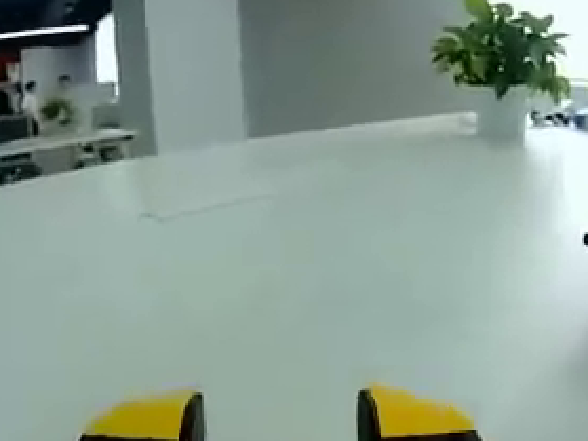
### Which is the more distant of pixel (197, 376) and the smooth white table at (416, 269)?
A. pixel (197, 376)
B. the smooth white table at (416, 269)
B

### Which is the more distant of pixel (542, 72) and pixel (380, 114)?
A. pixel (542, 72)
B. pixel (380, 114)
B

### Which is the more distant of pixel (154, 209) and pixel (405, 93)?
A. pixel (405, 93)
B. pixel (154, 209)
A

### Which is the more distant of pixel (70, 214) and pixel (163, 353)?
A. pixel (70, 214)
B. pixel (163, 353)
A

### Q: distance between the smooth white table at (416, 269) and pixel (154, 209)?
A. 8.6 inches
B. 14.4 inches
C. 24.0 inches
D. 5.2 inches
B

